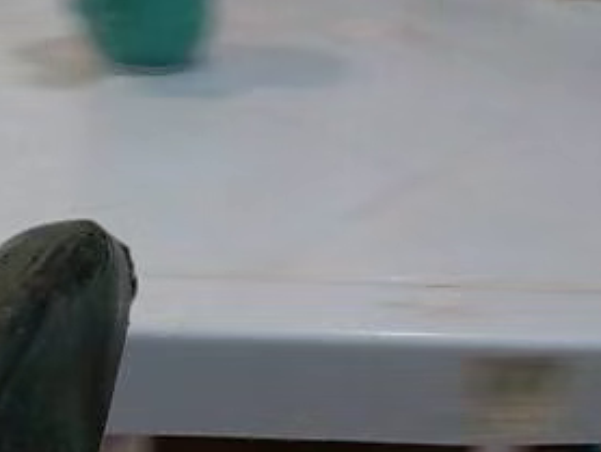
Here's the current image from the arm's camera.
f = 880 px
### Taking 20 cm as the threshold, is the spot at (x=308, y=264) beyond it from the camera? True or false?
true

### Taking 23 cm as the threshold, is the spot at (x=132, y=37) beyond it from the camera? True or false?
true

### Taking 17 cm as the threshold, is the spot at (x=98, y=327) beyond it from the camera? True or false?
false

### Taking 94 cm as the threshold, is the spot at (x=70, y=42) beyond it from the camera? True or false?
false

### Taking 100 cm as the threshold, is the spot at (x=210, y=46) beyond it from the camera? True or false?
false

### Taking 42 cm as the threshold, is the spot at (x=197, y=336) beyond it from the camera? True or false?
false

